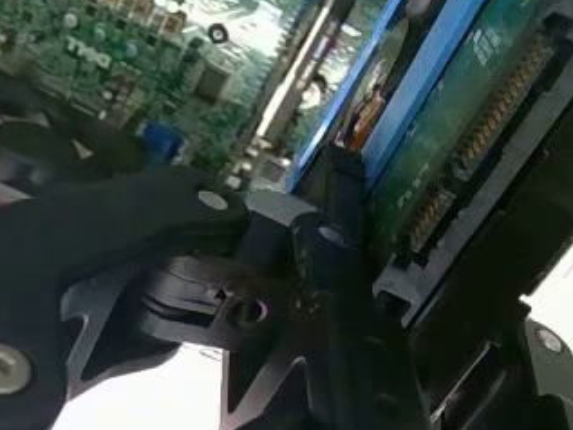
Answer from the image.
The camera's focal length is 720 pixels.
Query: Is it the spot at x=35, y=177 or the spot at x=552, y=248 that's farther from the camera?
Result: the spot at x=35, y=177
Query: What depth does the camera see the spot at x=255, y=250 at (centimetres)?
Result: 11.7 centimetres
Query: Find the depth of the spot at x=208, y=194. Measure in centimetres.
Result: 11.4 centimetres
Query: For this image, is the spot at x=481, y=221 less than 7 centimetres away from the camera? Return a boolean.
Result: false
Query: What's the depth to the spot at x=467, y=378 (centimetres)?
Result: 12.3 centimetres
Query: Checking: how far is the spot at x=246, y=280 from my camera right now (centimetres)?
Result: 11.0 centimetres
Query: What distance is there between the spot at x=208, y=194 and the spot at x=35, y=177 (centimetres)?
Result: 23.8 centimetres
